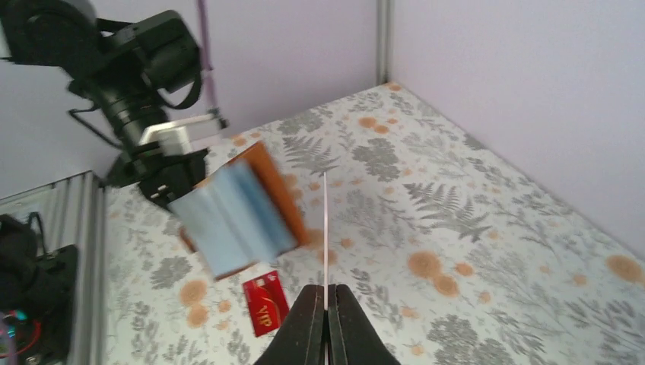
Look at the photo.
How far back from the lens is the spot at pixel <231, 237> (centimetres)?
33.5 cm.

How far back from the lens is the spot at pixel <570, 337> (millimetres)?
388 mm.

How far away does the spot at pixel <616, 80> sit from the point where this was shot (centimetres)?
39.7 cm.

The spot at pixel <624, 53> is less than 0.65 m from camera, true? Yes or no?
Yes.

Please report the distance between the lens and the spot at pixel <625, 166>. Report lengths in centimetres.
42.4 cm.

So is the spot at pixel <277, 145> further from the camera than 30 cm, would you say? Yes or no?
Yes.

